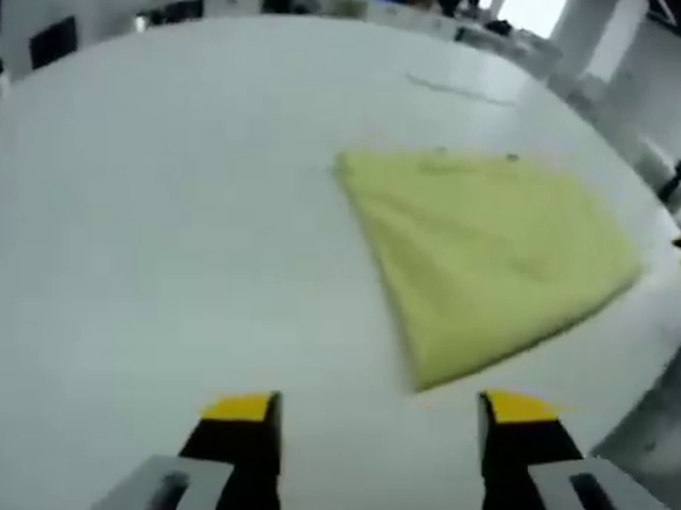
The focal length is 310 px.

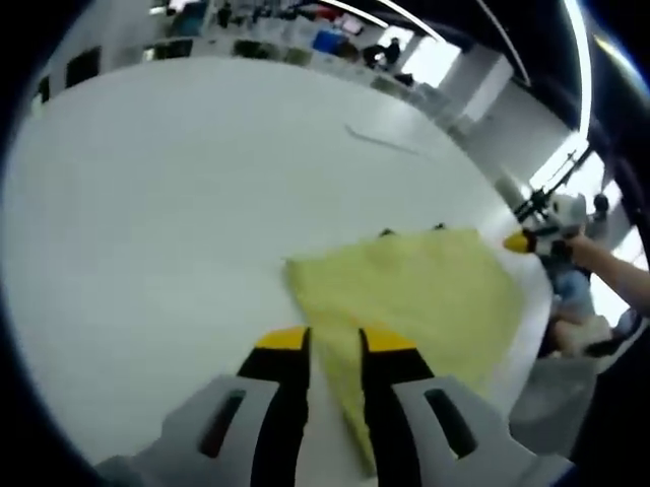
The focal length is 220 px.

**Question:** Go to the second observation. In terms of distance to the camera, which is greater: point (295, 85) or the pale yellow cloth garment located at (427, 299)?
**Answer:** Point (295, 85) sits farther back.

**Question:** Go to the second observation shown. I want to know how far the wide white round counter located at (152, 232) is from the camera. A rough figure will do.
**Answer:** Looks like 0.14 metres.

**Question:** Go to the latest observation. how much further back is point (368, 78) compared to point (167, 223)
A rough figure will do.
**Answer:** Looks like 1.75 metres.

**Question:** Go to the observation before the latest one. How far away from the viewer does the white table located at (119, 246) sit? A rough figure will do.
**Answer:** The depth is 0.20 metres.

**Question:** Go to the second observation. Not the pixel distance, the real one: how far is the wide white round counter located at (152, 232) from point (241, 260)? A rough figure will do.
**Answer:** It comes to 0.09 metres.

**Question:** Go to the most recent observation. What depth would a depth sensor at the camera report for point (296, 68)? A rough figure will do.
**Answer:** Approximately 0.65 metres.

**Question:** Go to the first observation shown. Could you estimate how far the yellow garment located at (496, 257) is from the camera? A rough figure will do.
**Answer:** I'd say 0.24 metres.

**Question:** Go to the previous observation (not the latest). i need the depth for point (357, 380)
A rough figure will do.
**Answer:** 0.17 metres.

